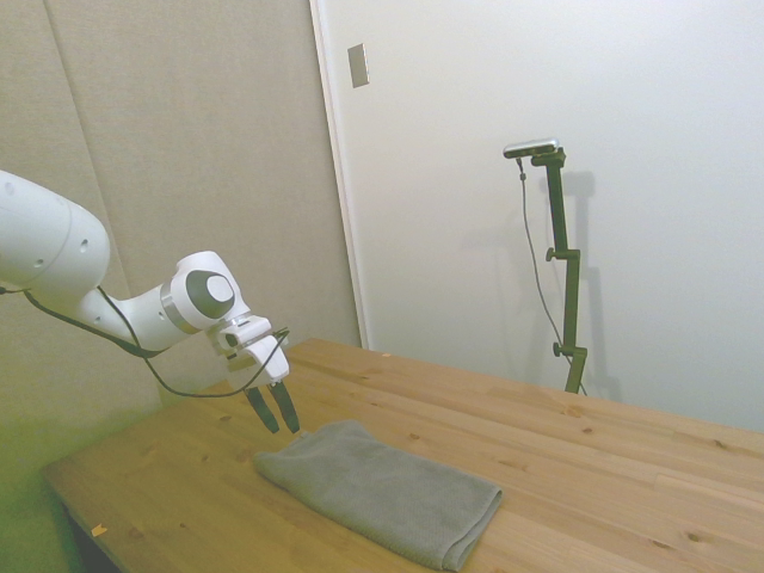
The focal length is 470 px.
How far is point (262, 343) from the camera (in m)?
0.773
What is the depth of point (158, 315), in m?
0.712
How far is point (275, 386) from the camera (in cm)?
79.6
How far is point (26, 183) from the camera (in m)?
0.488
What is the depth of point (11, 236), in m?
0.460
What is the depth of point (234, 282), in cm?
83.3
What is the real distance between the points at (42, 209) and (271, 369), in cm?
39.0
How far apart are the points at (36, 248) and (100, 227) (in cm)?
8.3
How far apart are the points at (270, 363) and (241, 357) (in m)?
0.083
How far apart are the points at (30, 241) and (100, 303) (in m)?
0.210
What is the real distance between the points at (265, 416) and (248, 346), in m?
0.185
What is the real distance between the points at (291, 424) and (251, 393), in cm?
11.4
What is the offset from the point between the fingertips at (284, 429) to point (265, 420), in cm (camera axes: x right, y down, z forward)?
-4.1, -0.8, 2.3
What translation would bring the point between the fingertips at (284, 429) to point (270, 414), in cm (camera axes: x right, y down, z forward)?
-3.4, -1.7, 3.2
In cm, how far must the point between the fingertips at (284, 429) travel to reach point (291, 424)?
5.1
